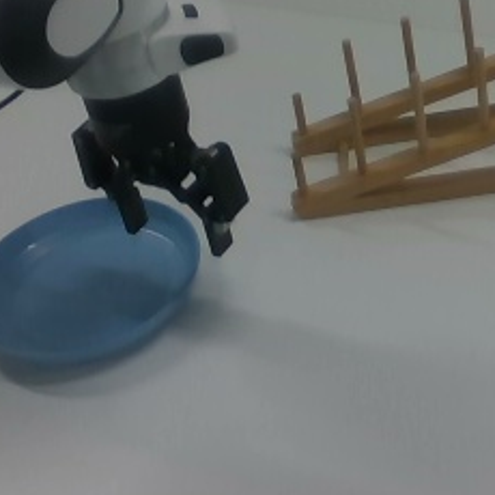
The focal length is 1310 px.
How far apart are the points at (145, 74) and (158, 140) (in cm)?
6.2
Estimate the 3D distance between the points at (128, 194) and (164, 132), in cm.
11.9
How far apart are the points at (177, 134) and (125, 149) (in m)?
0.040
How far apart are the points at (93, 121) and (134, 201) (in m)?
0.127
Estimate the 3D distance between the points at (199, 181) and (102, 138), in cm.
8.5
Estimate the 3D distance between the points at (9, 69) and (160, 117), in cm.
16.7
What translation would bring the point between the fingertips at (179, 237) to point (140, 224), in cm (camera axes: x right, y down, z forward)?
-3.5, -0.8, 2.1
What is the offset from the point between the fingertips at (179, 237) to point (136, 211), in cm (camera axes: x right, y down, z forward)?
-3.8, -2.0, 1.4
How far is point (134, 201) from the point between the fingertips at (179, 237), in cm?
5.0
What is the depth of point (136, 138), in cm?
97.3
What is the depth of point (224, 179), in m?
0.996
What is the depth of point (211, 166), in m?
0.982
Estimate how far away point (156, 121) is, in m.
0.973
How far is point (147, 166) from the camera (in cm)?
100.6
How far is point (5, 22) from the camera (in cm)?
81.3
